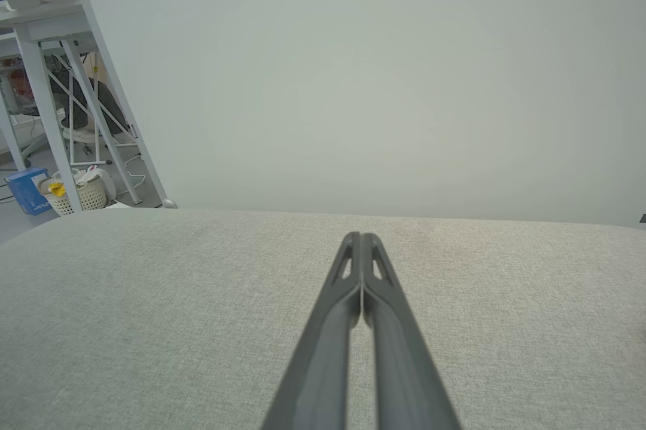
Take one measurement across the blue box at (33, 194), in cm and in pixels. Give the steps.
Real size ≈ 18.5 cm
Opposite edges: (24, 170), (40, 212)
Size in pixels = sqrt((40 - 24)^2 + (212 - 170)^2) = 45 px
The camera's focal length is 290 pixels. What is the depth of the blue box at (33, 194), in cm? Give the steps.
Depth = focal length * real size / size in pixels = 290 * 18.5 / 45 = 119.2 cm
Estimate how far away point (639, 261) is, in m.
0.321
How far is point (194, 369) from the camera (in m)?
0.219
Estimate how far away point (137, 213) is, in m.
0.471
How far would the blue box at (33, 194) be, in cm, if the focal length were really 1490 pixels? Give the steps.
Depth = focal length * real size / size in pixels = 1490 * 18.5 / 45 = 612.6 cm
